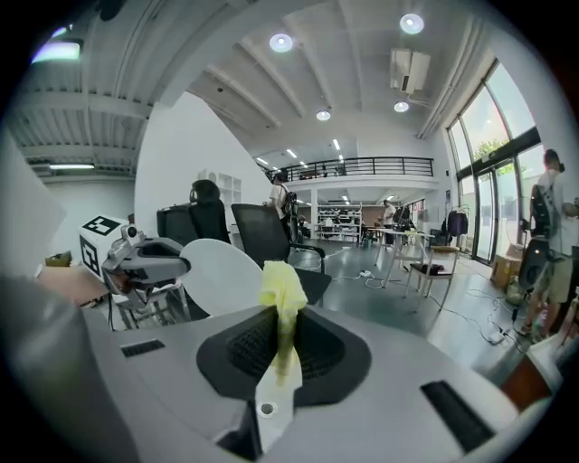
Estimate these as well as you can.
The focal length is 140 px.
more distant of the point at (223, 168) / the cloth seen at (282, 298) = point at (223, 168)
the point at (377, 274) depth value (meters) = 2.02
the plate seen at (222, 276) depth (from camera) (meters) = 0.17
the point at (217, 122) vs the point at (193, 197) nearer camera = point at (193, 197)
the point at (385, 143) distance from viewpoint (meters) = 4.31
